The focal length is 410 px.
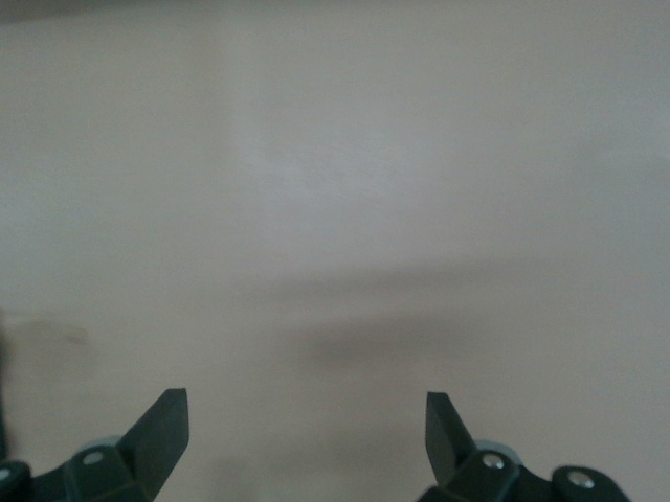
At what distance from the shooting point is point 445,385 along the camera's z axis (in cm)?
55.5

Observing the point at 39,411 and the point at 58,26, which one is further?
the point at 39,411

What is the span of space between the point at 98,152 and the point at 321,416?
0.47 m

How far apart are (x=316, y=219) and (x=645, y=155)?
436 mm

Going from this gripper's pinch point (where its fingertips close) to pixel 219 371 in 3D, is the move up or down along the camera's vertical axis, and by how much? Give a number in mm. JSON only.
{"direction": "down", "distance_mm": 107}

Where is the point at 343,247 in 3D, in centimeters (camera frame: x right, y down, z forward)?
(0.8, -0.7, 54.3)

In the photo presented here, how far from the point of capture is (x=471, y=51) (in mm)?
517

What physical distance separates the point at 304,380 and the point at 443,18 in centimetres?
51.3

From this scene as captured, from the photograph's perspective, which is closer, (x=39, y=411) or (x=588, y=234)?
(x=588, y=234)

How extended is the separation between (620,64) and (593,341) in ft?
1.19

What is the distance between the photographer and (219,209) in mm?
544

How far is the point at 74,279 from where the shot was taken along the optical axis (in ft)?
1.83

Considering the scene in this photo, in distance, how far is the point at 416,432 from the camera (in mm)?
561

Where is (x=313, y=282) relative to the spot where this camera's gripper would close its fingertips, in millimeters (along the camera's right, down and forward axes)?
(-22, -19, 385)

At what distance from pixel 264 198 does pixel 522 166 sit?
1.123 ft

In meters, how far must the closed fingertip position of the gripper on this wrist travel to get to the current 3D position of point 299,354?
0.40

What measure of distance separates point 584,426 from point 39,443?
2.532 feet

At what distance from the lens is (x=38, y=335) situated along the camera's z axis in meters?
0.57

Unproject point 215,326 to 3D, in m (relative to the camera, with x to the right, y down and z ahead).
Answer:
(-0.169, 0.102, 0.558)

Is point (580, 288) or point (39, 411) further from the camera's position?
point (39, 411)

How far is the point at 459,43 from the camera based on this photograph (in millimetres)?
517

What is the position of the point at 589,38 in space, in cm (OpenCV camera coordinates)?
(32.1, -27.3, 51.1)

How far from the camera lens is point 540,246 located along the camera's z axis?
1.754ft

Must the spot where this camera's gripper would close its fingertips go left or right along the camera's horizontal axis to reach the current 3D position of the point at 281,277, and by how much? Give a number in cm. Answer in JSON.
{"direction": "left", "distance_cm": 6.6}

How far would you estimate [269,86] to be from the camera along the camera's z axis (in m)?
0.53
